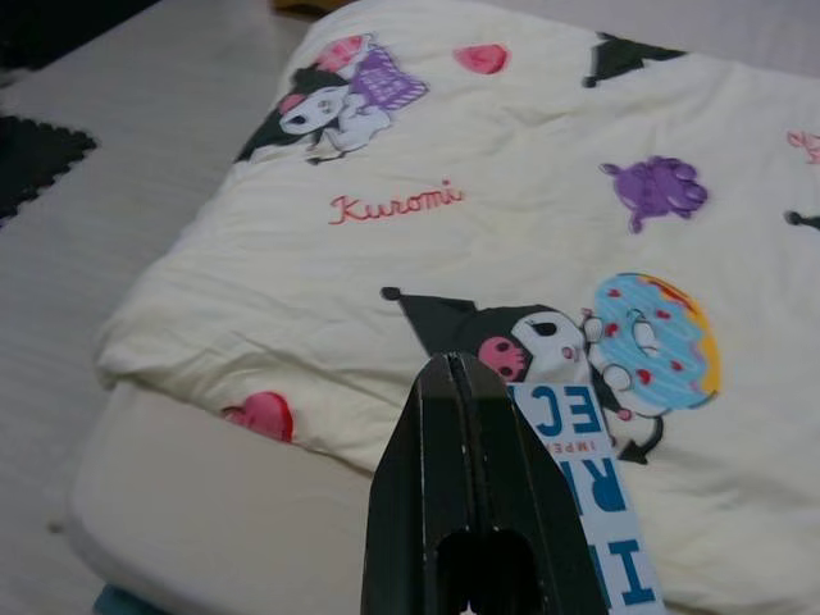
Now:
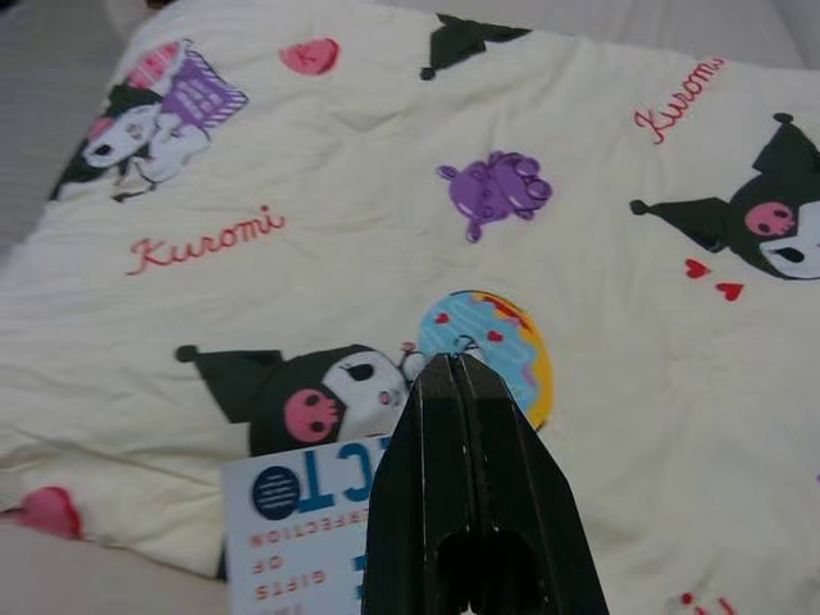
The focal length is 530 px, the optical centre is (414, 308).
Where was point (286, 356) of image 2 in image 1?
[478, 307]
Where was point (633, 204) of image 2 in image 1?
[788, 215]
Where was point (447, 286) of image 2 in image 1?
[615, 267]
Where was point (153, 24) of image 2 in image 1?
[332, 20]
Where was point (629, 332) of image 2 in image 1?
[790, 326]
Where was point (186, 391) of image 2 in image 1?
[392, 325]
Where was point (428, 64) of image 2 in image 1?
[590, 74]
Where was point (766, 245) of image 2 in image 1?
out of view
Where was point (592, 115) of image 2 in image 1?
[747, 133]
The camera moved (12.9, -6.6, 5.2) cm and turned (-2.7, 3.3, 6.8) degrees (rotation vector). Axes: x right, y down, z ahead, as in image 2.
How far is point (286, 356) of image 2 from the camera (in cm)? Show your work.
Match in image 1: (478, 307)
Lens distortion: small
Corrected for the turn = (478, 307) rotated by (2.7, -3.3, -6.8) degrees = (445, 276)
Disparity in x = 445 - 286 = 159 px
Pixels from centre = 445 - 414 = 31 px
Depth = (focal length × move right - pixels from centre × move ahead) / disparity = (530 × 12.9 - 31 × 5.2) / 159 = (6837 - 161.2) / 159 = 6675.8 / 159 = 42.0 cm
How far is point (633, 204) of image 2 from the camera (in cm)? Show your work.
Match in image 1: (788, 215)
Lens distortion: small
Corrected for the turn = (788, 215) rotated by (2.7, -3.3, -6.8) degrees = (733, 152)
Disparity in x = 733 - 633 = 100 px
Pixels from centre = 733 - 414 = 319 px
Depth = (focal length × move right - pixels from centre × move ahead) / disparity = (530 × 12.9 - 319 × 5.2) / 100 = (6837 - 1658.8) / 100 = 5178.2 / 100 = 51.8 cm
